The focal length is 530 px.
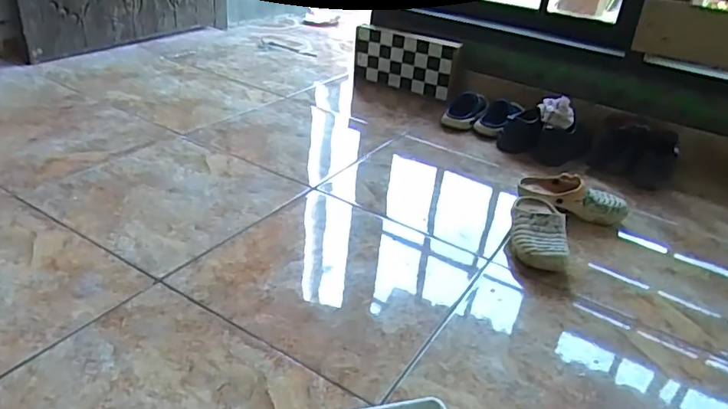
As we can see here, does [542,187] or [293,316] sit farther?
[542,187]

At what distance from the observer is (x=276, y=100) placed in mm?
1571

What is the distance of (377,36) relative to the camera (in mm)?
1701

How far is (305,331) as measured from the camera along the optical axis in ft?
2.544

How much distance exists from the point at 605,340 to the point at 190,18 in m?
1.877

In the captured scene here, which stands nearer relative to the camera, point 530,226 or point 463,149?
point 530,226

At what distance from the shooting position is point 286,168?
1.211 metres

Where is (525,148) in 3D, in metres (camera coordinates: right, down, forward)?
(0.420, -0.145, 1.389)

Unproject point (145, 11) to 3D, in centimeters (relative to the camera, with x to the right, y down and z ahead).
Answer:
(-77.6, -68.4, 189.4)

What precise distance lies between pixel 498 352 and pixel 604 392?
14.7 centimetres

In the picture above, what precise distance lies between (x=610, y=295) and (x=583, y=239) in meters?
0.164

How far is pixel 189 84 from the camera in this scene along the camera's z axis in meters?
1.611

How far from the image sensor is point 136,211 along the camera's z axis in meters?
1.006

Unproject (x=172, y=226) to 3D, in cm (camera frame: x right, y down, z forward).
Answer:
(-35.0, 4.0, 97.7)

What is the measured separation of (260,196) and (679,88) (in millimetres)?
1119

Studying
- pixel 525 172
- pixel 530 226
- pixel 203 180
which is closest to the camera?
pixel 530 226

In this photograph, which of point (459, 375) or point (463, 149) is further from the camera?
point (463, 149)

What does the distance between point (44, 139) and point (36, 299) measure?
581 mm

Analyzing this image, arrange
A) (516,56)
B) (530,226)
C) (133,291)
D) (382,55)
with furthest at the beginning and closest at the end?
(382,55)
(516,56)
(530,226)
(133,291)

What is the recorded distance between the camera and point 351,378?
70.9 centimetres

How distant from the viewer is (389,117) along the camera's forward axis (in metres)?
1.525

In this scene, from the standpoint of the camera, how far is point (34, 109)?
1351 millimetres

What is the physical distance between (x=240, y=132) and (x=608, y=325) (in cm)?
92.7
